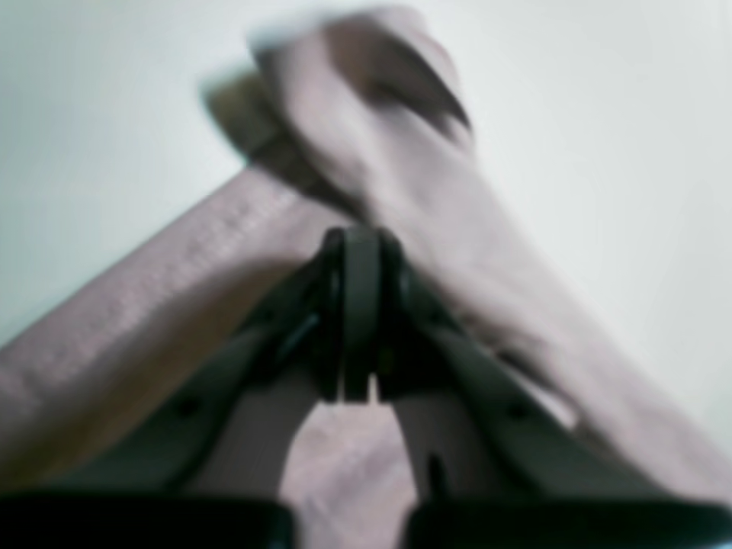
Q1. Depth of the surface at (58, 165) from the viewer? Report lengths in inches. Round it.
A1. 4 in

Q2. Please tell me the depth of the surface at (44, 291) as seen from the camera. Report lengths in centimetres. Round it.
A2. 10 cm

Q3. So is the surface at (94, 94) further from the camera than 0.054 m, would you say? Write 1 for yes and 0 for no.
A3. 1

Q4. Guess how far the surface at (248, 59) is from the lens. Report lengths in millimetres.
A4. 128 mm

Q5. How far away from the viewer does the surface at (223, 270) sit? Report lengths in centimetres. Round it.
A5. 13 cm

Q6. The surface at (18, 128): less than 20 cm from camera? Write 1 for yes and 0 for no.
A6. 1

